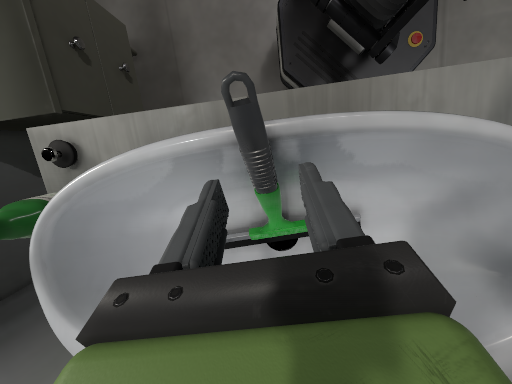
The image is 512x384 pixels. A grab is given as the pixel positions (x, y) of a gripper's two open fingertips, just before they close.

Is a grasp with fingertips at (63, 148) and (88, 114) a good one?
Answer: No

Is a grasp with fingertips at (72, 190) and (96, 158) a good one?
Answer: No

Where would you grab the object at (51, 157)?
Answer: [[58, 132], [68, 174]]

